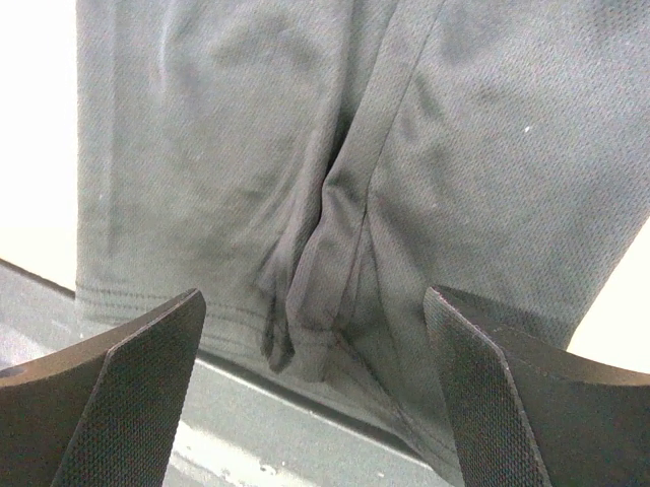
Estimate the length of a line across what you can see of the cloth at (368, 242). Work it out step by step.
Real size ~ 23.0 cm
Opposite edges: (78, 242), (630, 242)
Size in the image = 630 - 78 = 552 px
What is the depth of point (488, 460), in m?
0.092
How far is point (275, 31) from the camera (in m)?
0.147
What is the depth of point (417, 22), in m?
0.131
